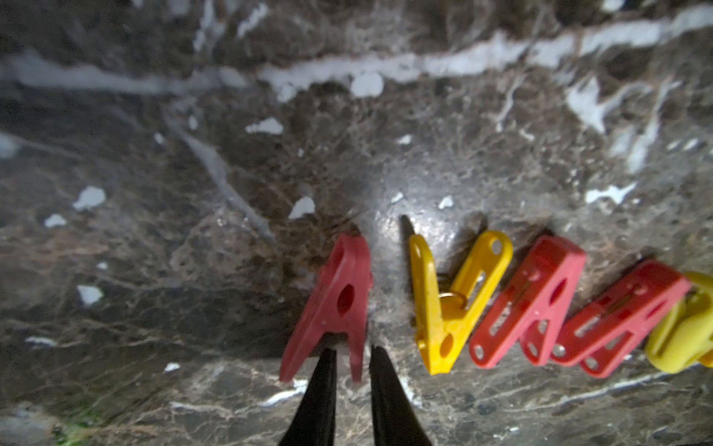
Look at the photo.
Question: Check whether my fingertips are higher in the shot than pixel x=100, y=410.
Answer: Yes

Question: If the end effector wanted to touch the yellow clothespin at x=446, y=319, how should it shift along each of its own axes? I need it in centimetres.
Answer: 3.3 centimeters right, 2.1 centimeters up, 0.1 centimeters back

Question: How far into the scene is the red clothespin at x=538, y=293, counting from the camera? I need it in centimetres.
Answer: 8.7 centimeters

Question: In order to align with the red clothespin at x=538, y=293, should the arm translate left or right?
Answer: Right

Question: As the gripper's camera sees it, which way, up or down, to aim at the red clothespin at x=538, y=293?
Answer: Up

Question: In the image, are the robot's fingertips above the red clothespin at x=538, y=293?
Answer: No

